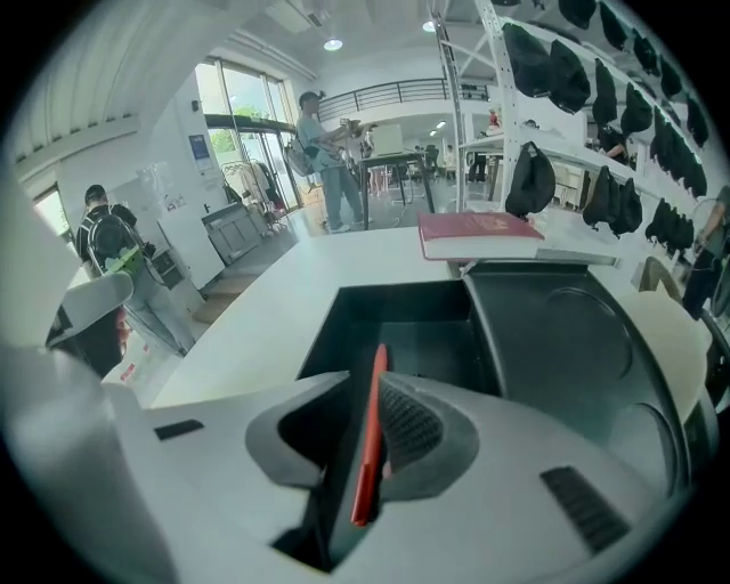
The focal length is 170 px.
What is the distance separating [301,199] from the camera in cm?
462.3

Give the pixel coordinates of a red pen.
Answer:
[368,439]

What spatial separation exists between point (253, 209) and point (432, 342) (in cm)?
332.4

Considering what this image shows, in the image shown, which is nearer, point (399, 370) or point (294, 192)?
point (399, 370)

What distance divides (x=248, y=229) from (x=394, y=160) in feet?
7.788

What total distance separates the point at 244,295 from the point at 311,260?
0.170 metres

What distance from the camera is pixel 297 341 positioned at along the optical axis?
0.206 metres

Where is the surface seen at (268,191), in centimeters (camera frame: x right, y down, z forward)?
(-188.5, -192.8, 288.4)

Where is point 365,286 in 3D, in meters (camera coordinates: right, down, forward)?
(0.002, -0.001, 0.167)

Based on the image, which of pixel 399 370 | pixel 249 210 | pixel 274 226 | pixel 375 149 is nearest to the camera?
pixel 399 370

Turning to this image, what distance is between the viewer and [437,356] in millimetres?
150

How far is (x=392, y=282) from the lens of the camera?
0.264 meters

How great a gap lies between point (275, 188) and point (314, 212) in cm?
98.6

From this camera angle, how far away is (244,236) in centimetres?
229.9

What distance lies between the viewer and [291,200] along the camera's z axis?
4.348 m

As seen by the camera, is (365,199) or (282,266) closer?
(282,266)

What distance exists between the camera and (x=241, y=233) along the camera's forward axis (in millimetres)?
2248

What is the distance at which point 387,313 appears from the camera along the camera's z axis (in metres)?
0.182
